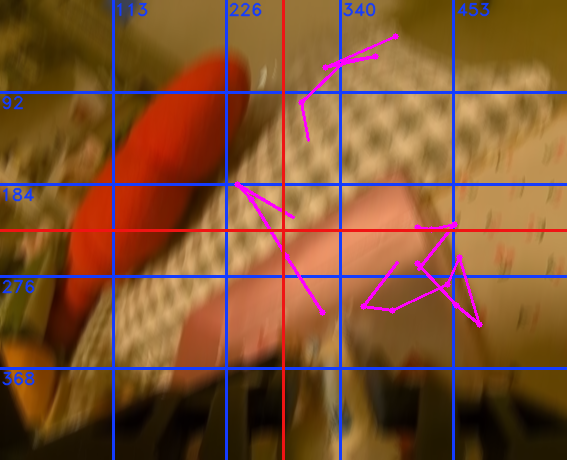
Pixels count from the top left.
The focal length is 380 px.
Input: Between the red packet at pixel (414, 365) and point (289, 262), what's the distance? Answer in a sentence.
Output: From the red packet at pixel (414, 365) to point (289, 262) it is 6.2 in.
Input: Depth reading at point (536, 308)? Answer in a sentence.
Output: From where the picture was taken, point (536, 308) is about 6.5 in away.
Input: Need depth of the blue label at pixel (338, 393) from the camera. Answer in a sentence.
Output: The blue label at pixel (338, 393) appears at a camera distance of 7.5 in.
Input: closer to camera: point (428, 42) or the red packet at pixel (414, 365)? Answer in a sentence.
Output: Between point (428, 42) and the red packet at pixel (414, 365), the lens is nearest to the red packet at pixel (414, 365).
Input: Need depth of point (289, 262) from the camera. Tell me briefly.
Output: Point (289, 262) has a depth from the camera of 12.7 in.
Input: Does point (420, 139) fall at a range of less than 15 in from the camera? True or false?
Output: true
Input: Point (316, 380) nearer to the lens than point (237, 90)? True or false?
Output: true
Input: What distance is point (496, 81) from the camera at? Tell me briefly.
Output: Along the camera's viewing axis, point (496, 81) is 10.1 in out.
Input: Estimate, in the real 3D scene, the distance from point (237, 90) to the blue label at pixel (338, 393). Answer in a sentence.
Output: In the real scene, point (237, 90) and the blue label at pixel (338, 393) are separated by 14.3 in, point to point.
